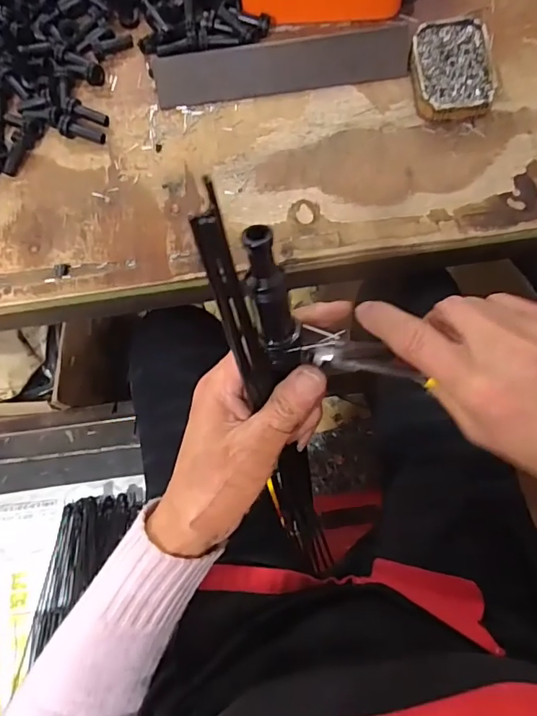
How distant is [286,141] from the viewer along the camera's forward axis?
42.7 centimetres

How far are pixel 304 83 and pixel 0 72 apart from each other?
27.5cm

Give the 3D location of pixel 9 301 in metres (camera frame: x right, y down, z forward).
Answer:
(-0.211, -0.046, 0.407)

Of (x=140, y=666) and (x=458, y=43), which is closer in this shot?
(x=140, y=666)

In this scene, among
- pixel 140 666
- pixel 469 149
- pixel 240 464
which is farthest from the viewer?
pixel 469 149

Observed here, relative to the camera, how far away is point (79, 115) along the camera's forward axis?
0.437m

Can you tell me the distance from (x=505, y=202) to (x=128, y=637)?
39.9 centimetres

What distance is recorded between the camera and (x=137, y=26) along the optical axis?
0.470 m

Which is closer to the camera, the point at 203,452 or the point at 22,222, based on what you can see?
the point at 203,452

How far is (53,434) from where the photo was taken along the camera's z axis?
3.624ft

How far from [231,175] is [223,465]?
0.869 ft

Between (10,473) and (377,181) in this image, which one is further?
(10,473)

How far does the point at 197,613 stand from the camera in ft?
1.402

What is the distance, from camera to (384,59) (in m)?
0.428

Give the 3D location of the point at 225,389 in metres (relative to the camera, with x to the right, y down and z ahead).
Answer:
(-0.023, 0.017, 0.271)

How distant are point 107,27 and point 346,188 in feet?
0.907

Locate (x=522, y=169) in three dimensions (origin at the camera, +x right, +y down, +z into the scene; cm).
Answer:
(20.2, -14.9, 39.7)

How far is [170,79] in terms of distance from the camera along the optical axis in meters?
0.437

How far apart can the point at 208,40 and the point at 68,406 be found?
2.311 ft

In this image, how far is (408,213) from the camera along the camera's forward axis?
398 mm

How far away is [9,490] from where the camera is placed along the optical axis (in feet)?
3.657

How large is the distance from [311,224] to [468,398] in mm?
221

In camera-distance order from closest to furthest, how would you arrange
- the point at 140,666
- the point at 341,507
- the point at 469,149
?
the point at 140,666
the point at 469,149
the point at 341,507
